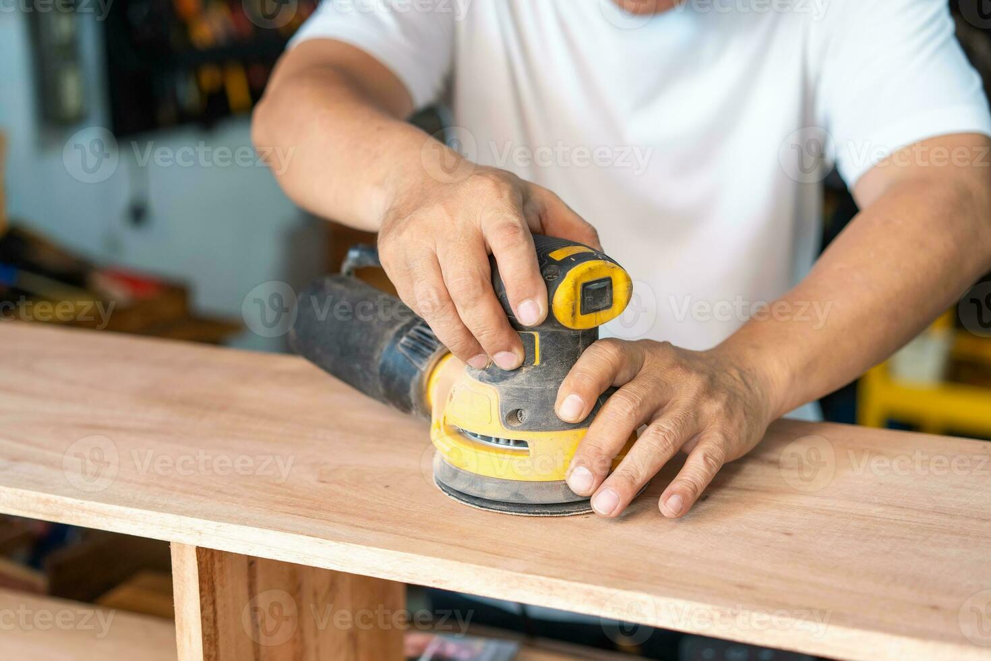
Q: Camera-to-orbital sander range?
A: Around 37.8 in
